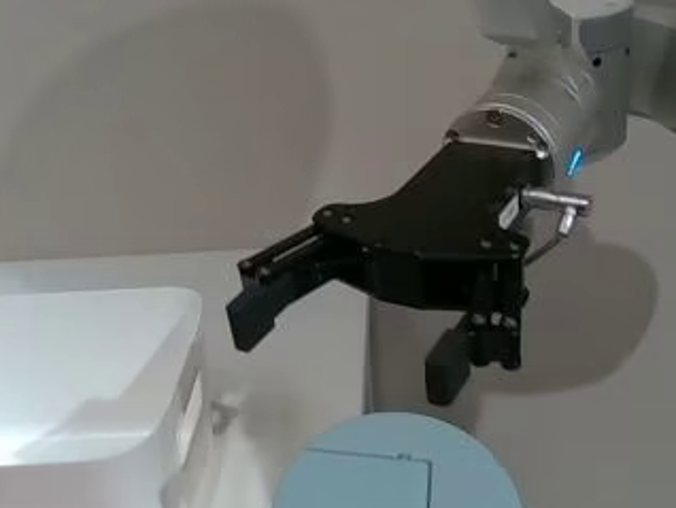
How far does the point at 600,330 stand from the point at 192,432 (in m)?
0.593

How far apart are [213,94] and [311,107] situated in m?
0.097

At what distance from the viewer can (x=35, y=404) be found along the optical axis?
611 mm

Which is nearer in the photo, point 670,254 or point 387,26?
point 387,26

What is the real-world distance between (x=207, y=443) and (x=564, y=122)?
335 mm

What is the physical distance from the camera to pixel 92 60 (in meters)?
0.829

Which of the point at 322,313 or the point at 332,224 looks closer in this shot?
the point at 332,224

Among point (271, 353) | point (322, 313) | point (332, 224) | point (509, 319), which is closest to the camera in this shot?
point (509, 319)

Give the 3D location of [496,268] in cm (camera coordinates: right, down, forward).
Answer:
(5.6, 0.5, 29.5)

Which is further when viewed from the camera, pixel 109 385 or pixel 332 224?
pixel 109 385

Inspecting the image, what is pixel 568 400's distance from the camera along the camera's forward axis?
0.995 meters

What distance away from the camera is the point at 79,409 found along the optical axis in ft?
2.012

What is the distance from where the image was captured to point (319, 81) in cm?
83.2

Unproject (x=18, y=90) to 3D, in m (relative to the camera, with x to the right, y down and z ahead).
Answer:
(-0.316, -0.161, 0.843)

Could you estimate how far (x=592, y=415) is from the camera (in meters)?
1.005

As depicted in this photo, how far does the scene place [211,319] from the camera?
0.783 meters

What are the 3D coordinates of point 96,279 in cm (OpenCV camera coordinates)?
(-24.9, 2.7, 87.5)

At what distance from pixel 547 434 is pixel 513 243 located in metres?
0.771

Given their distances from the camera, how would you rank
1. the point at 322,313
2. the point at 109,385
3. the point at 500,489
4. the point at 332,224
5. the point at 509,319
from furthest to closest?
the point at 322,313
the point at 109,385
the point at 332,224
the point at 509,319
the point at 500,489

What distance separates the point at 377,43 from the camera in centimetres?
81.6

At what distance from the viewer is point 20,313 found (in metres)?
0.589

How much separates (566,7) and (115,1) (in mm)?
517

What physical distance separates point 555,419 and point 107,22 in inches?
26.47
